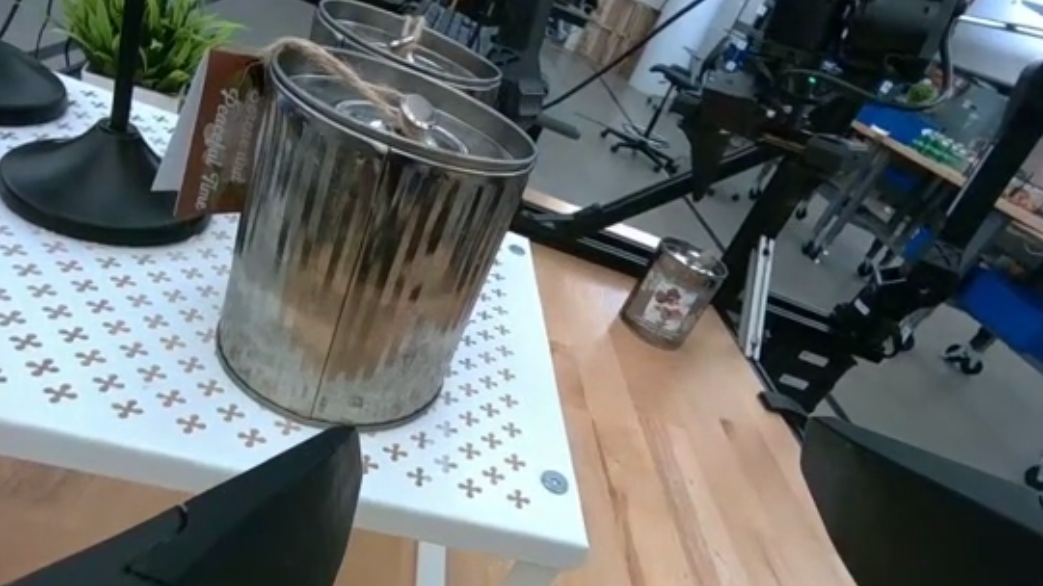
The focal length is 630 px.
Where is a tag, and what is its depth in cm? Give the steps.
Pixel: (209, 157)
Opposite edges: (192, 216), (234, 51)
Span in the image = sqrt((234 - 192)^2 + (216 - 51)^2) = 170 px
Actual span: about 4.9 cm
Distance = focal length * actual span / span in the image = 630 * 4.9 / 170 = 18.2 cm
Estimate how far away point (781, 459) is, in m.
0.562
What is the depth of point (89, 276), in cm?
20.0
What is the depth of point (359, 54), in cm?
18.6
